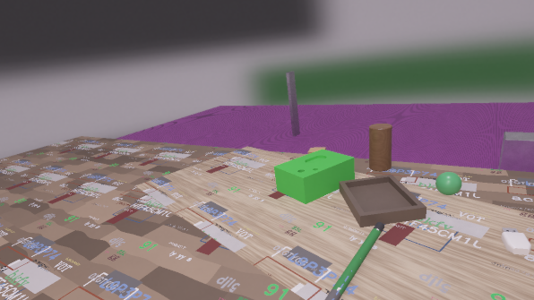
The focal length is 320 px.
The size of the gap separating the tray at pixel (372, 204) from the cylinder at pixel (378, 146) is 5.2 centimeters.
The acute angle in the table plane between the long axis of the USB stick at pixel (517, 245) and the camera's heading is 23°.
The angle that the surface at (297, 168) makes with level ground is 1°.
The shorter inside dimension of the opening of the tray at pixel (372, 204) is 6.3 centimeters.
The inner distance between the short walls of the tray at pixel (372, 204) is 8.8 centimeters.
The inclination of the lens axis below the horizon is 17°.
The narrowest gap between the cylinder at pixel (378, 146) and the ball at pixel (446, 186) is 9.6 centimeters.
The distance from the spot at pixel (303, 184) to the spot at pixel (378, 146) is 15.3 centimeters.
